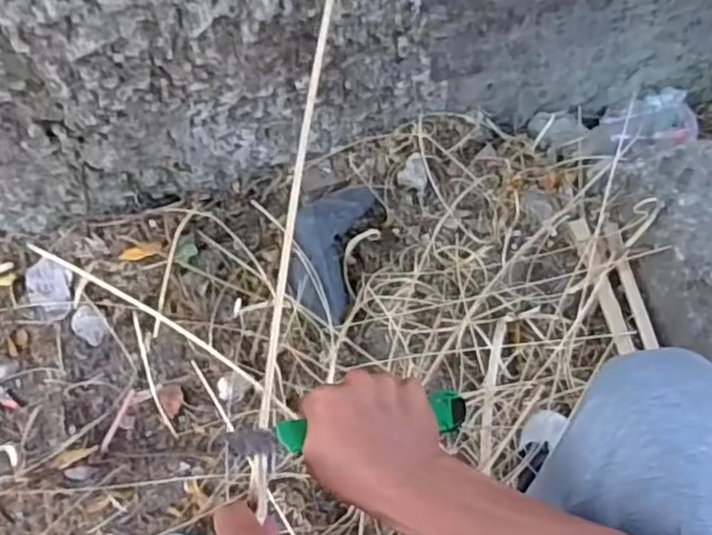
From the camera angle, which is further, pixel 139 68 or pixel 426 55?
pixel 426 55

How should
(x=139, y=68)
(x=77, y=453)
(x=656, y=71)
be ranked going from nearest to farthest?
(x=139, y=68)
(x=77, y=453)
(x=656, y=71)

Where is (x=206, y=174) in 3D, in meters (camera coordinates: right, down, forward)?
(-0.190, -0.119, 0.961)

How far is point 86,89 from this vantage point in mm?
790

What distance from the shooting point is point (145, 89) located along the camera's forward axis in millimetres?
820

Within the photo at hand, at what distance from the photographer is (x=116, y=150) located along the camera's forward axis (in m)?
0.88

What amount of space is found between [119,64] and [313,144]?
27.7 cm

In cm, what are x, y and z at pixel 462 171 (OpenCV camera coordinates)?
(16.1, -13.8, 99.6)

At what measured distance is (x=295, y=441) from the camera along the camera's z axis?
444 millimetres

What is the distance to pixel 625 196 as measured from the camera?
91.3 cm

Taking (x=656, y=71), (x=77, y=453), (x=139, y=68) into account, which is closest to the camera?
(x=139, y=68)

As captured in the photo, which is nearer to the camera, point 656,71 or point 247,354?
point 247,354

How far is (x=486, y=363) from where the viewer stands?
89.9 centimetres

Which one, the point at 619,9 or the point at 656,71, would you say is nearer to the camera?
the point at 619,9

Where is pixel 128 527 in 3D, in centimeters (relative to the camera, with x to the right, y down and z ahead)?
(-27.6, 32.6, 86.8)

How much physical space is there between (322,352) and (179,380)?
0.619 ft

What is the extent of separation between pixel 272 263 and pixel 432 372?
0.885 ft

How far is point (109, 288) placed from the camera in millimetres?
916

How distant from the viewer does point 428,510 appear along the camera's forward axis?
41.1 centimetres

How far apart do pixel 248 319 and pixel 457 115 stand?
16.83 inches

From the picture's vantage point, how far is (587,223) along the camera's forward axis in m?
0.91

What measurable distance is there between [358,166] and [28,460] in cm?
55.8

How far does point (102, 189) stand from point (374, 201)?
0.34 m
